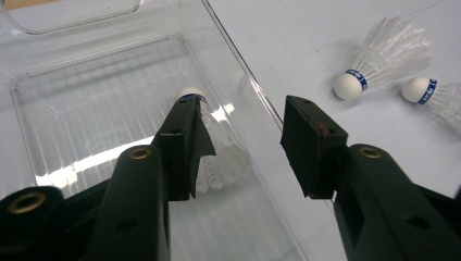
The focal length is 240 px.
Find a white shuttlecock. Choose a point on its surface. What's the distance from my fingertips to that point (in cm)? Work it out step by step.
Where the fingertips would meet: at (241, 120), depth ≈ 10.8 cm
White shuttlecock: at (394, 57), depth ≈ 21.1 cm
Ahead = object depth − fingertip depth = 21.1 − 10.8 = 10.3 cm
Right of the fingertips ≈ 14.2 cm
Down from the fingertips ≈ -6.2 cm
Total distance = √(ahead² + right² + down²) = √(10.3² + 14.2² + (-6.2)²) = 18.6 cm
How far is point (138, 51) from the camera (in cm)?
22.4
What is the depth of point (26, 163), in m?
0.175
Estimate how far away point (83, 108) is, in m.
0.196
